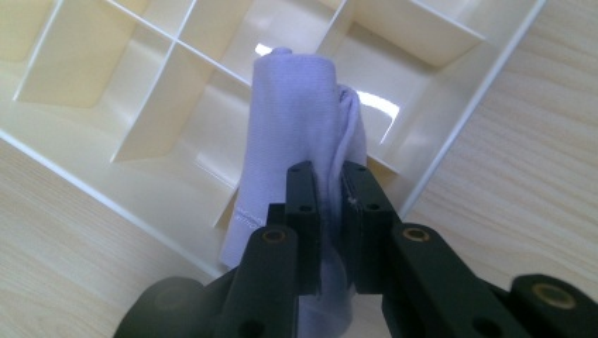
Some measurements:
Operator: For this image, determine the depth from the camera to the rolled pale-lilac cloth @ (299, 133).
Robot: about 103 mm
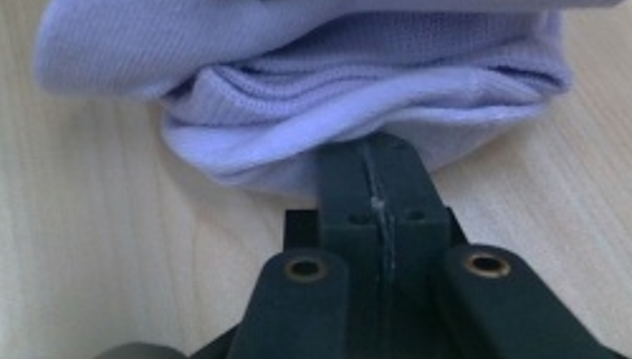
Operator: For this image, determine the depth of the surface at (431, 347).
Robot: about 74 mm
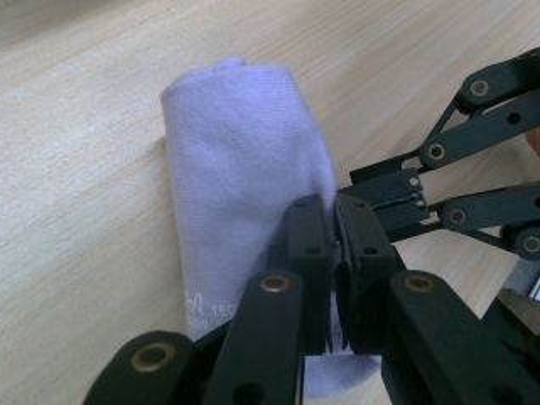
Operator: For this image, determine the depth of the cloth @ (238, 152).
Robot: about 104 mm
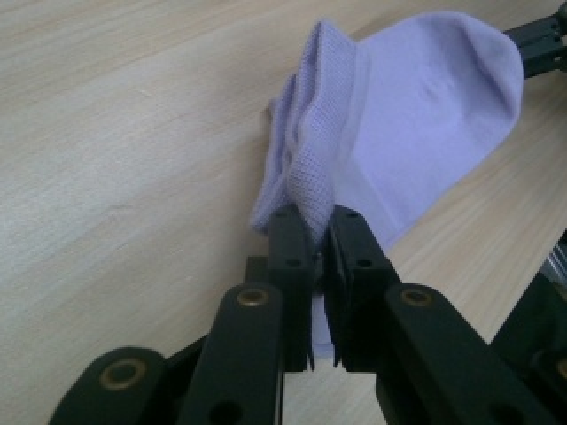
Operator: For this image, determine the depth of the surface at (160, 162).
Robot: about 138 mm
